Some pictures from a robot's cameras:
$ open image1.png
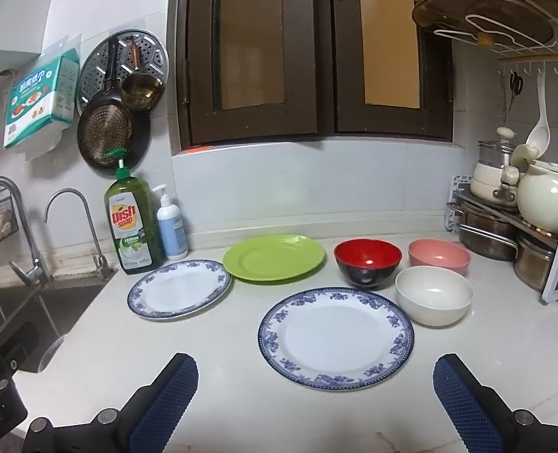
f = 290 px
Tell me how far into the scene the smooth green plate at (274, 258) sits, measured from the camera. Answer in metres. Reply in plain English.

The smooth green plate at (274, 258) is at a depth of 0.630 metres.

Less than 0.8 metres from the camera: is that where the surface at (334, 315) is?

yep

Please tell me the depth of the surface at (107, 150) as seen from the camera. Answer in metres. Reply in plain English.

The camera sees the surface at (107, 150) at a depth of 0.598 metres.

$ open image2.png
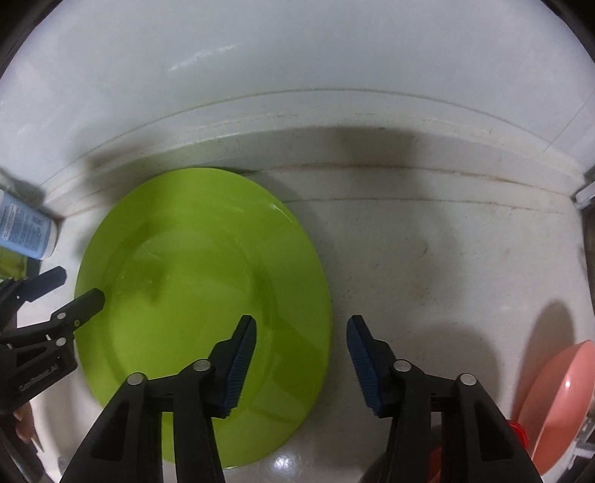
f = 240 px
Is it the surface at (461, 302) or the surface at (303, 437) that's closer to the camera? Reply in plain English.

Of the two, the surface at (461, 302) and the surface at (303, 437), the one nearest the camera is the surface at (303, 437).

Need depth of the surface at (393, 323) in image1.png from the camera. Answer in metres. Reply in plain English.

Seen from the camera, the surface at (393, 323) in image1.png lies at a depth of 0.374 metres.

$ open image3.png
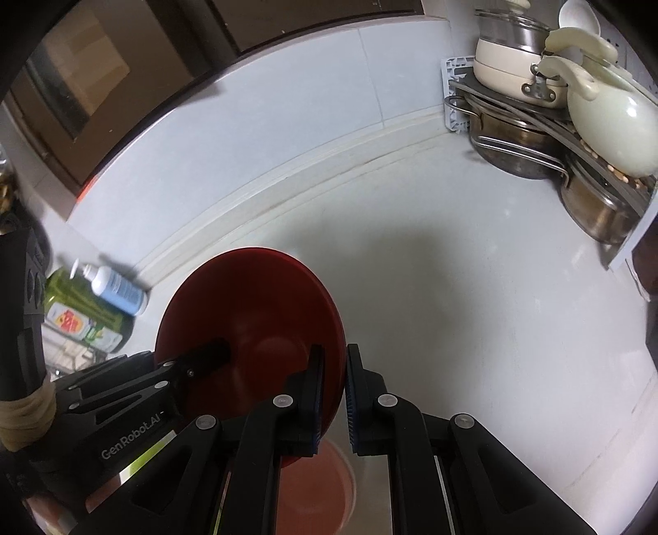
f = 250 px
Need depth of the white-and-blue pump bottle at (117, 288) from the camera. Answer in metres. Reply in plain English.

The distance from the camera to the white-and-blue pump bottle at (117, 288) is 0.348 metres.

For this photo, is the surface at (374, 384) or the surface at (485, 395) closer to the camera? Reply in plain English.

Comparing the surface at (374, 384) with the surface at (485, 395), the nearer to the camera is the surface at (374, 384).

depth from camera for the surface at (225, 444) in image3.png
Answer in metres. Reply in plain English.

By my estimate, the surface at (225, 444) in image3.png is 0.062 metres from the camera.

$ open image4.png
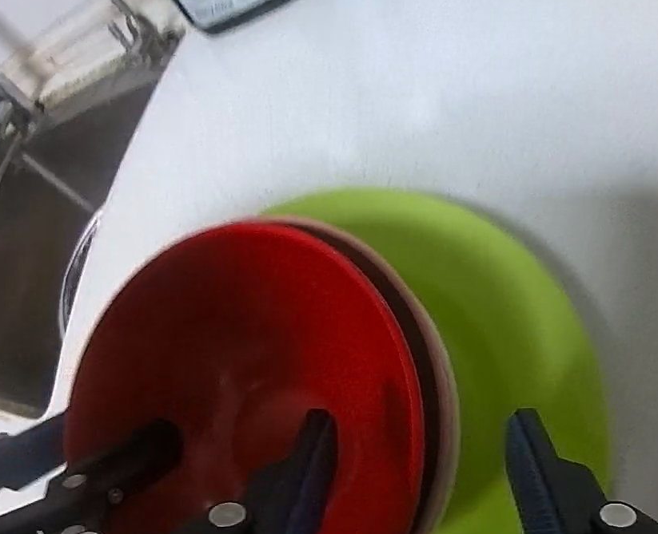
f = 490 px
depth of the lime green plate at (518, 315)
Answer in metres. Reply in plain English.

The depth at the lime green plate at (518, 315) is 0.167 metres.

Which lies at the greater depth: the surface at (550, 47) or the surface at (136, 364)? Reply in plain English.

Comparing how far the surface at (550, 47) and the surface at (136, 364) are from the camera, the farther is the surface at (550, 47).

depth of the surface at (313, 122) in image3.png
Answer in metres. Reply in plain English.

The surface at (313, 122) in image3.png sits 0.340 metres from the camera.

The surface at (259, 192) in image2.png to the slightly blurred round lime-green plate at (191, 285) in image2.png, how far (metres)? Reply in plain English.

Taking depth into account, the surface at (259, 192) in image2.png and the slightly blurred round lime-green plate at (191, 285) in image2.png are 0.076 metres apart.

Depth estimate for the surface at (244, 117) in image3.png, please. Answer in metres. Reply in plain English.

From the lens, the surface at (244, 117) in image3.png is about 0.295 metres away.

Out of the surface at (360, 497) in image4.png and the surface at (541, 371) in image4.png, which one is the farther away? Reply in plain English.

Between the surface at (360, 497) in image4.png and the surface at (541, 371) in image4.png, the greater distance from the camera belongs to the surface at (541, 371) in image4.png.

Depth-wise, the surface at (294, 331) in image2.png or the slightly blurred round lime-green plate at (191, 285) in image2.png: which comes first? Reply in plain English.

Of the surface at (294, 331) in image2.png and the slightly blurred round lime-green plate at (191, 285) in image2.png, the lower depth value goes to the surface at (294, 331) in image2.png.

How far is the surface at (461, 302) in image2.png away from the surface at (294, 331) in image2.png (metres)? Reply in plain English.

Measured in 3D, the distance from the surface at (461, 302) in image2.png to the surface at (294, 331) in image2.png is 0.119 metres.

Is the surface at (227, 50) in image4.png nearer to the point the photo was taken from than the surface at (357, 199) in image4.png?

nope

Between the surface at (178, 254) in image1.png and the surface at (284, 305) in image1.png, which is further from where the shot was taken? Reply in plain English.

Looking at the surface at (284, 305) in image1.png and the surface at (178, 254) in image1.png, the one further back is the surface at (178, 254) in image1.png.

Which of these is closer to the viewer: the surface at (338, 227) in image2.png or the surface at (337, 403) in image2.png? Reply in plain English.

Comparing the surface at (338, 227) in image2.png with the surface at (337, 403) in image2.png, the nearer to the camera is the surface at (337, 403) in image2.png.

